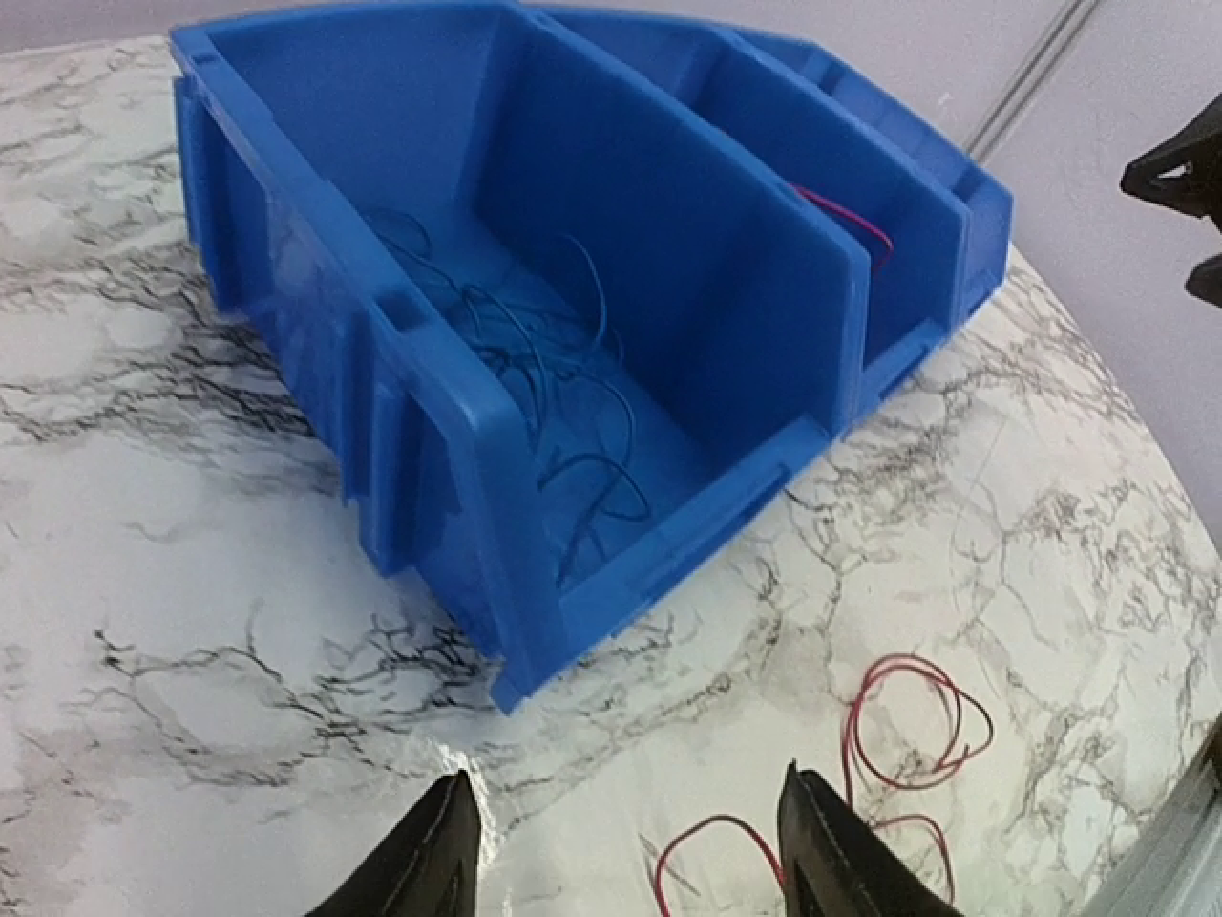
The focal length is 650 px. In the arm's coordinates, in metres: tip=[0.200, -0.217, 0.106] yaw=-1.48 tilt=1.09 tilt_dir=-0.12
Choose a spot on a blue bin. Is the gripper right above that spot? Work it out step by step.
Blue bin: at (566, 329)
Going straight down, the gripper lands at: (509, 833)
Gap right in the picture ≈ 0.006 m
Gap up in the picture ≈ 0.203 m
Picture right, in the arm's axes = (cos(yaw), sin(yaw)) = (cos(-1.48), sin(-1.48)) = (0.091, -0.996)
Picture up, in the arm's axes = (-sin(yaw), cos(yaw)) = (0.996, 0.091)
Move = gap right * picture right + gap up * picture up = 0.006 * (0.091, -0.996) + 0.203 * (0.996, 0.091) = (0.203, 0.012) m
New position = tip + move = (0.200, -0.217) + (0.203, 0.012) = (0.403, -0.205) m
Distance to move = sqrt(0.203^2 + 0.012^2) = 0.203 m
Lined up (within 0.02 m)? 0.203 >= 0.02, so no
